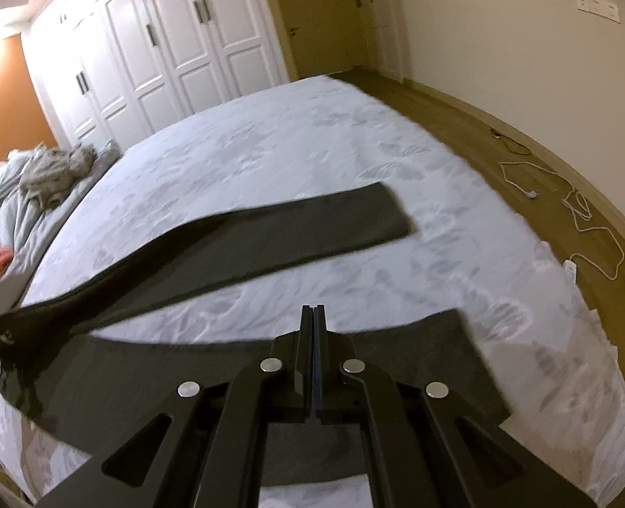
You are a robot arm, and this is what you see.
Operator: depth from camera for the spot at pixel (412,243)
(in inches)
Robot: It's roughly 10.9in from the lens.
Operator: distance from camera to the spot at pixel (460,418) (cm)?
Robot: I'd estimate 5.5cm.
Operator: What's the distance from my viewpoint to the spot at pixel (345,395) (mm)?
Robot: About 74mm from the camera.
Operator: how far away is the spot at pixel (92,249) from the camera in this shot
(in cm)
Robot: Roughly 48.6cm.
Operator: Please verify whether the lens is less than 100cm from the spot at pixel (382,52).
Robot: no
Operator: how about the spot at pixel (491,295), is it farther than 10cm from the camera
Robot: yes
